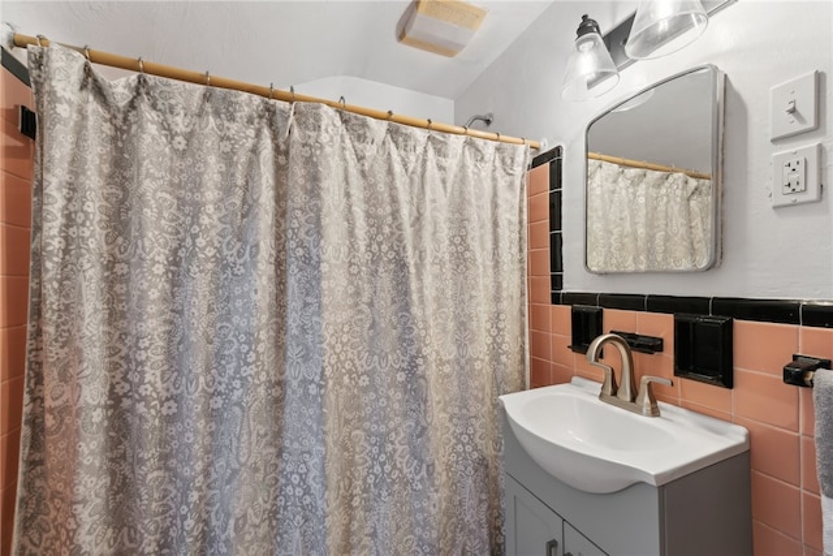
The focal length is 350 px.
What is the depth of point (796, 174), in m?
0.75
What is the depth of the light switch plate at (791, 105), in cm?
75.2
